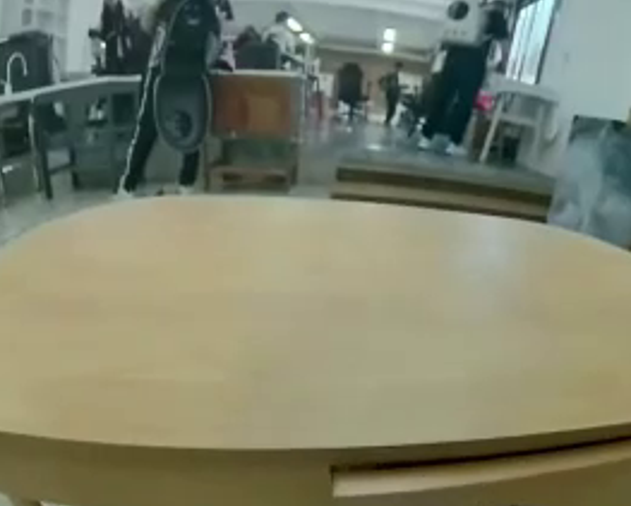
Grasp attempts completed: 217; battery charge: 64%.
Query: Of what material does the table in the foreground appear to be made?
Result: Wood or a wood-effect material
Query: Tell me the distance from the viewpoint to the surface at (538, 188). Give it in centimetres. Format: JSON
Result: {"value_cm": 235}
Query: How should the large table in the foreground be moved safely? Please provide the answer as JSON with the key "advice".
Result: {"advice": "Have two people lift it from opposite ends, keep it level, and avoid dragging it across the floor."}
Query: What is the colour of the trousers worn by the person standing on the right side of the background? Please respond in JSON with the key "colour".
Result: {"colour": "black"}
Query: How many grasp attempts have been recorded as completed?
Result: 217 grasp attempts
